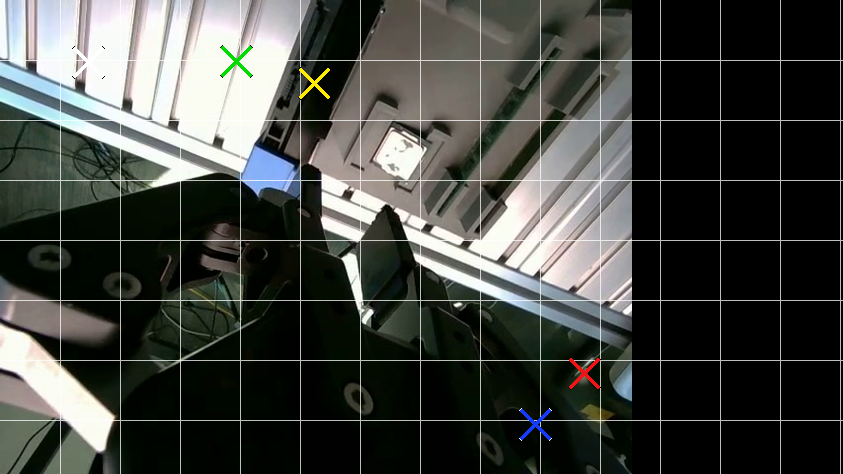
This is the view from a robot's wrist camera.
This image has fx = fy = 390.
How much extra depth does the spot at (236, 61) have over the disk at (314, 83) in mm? Approximately 147 mm.
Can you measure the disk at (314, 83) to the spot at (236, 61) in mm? Approximately 175 mm.
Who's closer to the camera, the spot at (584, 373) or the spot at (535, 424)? The spot at (535, 424).
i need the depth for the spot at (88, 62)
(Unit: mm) Approximately 307 mm.
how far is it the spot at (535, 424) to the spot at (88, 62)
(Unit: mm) Approximately 365 mm.
